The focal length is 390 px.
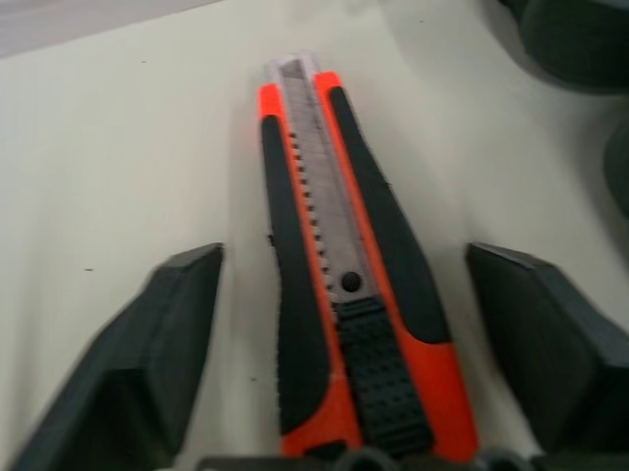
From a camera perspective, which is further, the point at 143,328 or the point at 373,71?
the point at 373,71

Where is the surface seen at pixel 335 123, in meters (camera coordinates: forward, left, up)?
(0.114, -0.007, 0.034)

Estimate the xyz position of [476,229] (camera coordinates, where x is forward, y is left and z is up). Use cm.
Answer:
(10.6, -4.4, 0.2)

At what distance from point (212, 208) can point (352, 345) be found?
6.2 cm

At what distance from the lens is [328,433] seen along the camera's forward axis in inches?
2.80

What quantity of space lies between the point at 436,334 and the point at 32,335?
102mm

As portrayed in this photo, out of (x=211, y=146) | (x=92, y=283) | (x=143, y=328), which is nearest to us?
(x=143, y=328)

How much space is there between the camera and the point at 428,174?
0.383 ft

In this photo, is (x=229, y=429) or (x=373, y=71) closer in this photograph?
(x=229, y=429)

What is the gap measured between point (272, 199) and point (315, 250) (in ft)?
0.067

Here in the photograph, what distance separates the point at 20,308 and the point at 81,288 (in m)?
0.017

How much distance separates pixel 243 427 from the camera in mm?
86

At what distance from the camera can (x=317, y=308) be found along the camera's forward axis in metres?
0.084

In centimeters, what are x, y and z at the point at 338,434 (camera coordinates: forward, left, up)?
(7.1, -0.5, -3.6)

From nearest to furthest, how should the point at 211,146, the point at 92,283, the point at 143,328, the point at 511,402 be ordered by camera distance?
the point at 143,328 < the point at 511,402 < the point at 92,283 < the point at 211,146

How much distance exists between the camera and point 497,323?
8.7cm

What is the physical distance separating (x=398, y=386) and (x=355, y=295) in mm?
21

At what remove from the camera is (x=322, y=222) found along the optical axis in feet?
0.325

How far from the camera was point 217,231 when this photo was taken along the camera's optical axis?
0.114 metres

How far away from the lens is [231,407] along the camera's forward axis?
3.50 inches

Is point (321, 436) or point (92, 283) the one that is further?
point (92, 283)

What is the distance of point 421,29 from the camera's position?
14.8 centimetres
